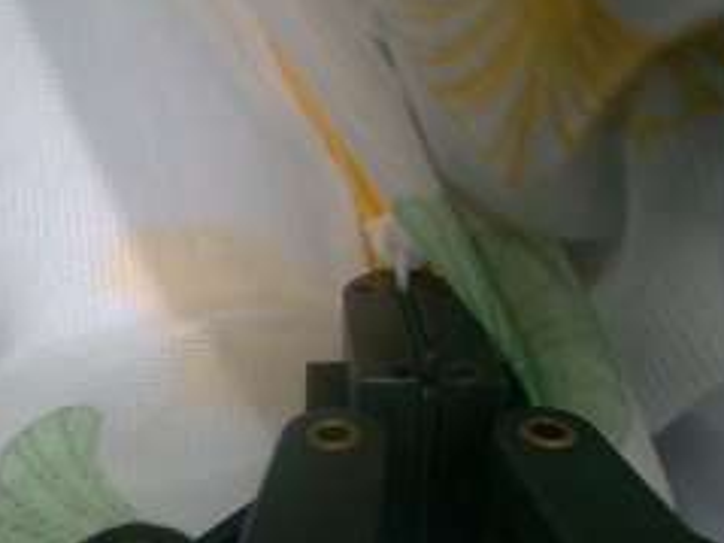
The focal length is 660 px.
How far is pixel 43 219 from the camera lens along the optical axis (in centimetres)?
12.6

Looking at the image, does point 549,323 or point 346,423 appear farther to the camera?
point 549,323

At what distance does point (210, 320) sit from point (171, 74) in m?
0.048

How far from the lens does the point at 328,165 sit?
0.391ft

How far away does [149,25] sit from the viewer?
0.403 ft

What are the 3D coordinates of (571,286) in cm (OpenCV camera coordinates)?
(3.4, 0.2, 10.7)

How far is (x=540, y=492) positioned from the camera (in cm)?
6.2

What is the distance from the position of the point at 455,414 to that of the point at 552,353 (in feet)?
0.106

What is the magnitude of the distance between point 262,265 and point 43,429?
0.174 feet

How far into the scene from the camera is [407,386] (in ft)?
0.259

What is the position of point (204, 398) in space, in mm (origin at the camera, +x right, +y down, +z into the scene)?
(-31, 25, 128)

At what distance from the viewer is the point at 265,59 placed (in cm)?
12.1

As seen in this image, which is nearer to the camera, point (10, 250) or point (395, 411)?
point (395, 411)

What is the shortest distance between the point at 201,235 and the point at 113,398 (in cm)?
3.7

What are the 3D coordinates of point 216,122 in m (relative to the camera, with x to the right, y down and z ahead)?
(-0.028, -0.029, 0.127)

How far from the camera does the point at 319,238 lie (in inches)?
4.87

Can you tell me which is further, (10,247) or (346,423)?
(10,247)

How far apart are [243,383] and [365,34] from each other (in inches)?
2.69

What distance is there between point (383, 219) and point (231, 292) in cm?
3.7

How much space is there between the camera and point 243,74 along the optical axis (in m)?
0.123

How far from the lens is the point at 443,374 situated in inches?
3.16
